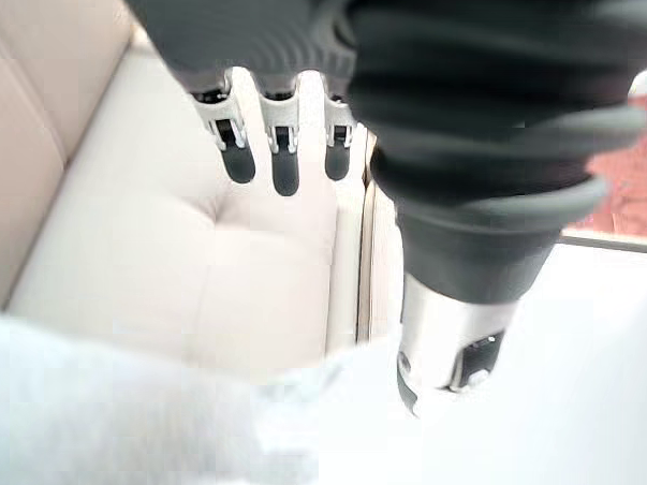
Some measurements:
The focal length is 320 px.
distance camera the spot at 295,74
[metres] 0.075 m
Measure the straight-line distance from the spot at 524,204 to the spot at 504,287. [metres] 0.019 m
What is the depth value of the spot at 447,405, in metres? 0.092 m
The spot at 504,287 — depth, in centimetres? 7.1 cm
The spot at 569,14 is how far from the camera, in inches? 1.9 in
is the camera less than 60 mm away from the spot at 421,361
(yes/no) no
